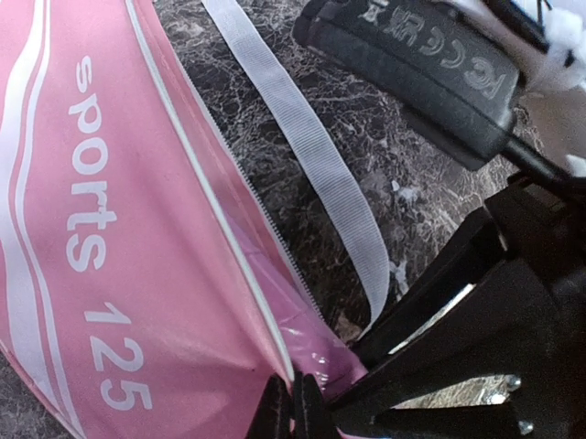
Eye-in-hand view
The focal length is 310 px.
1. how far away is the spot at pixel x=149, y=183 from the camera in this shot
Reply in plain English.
The depth of the spot at pixel x=149, y=183 is 10.4 centimetres.
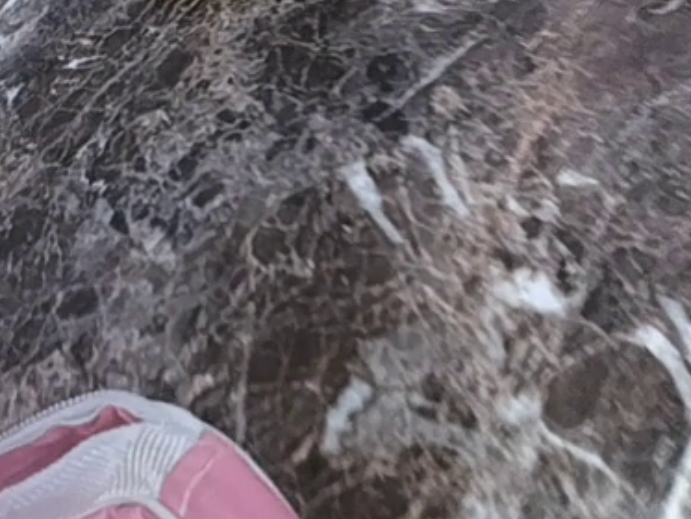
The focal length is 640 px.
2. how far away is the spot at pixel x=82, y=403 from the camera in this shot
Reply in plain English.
The depth of the spot at pixel x=82, y=403 is 12.7 centimetres.
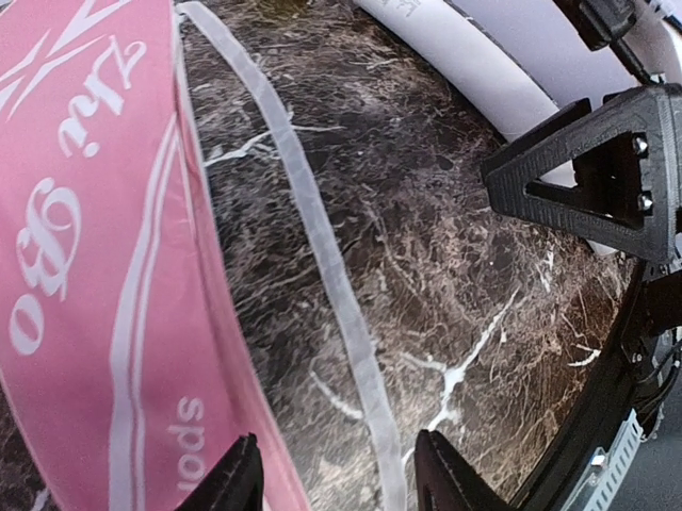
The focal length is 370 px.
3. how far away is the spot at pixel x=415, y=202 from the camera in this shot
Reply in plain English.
The depth of the spot at pixel x=415, y=202 is 27.5 centimetres.
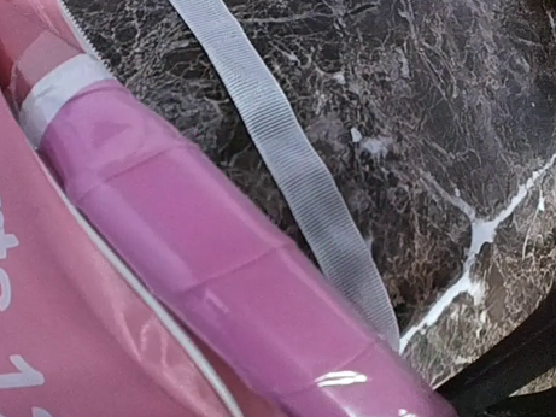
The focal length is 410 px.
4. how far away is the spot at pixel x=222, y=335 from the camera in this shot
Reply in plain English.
The depth of the spot at pixel x=222, y=335 is 7.2 centimetres.
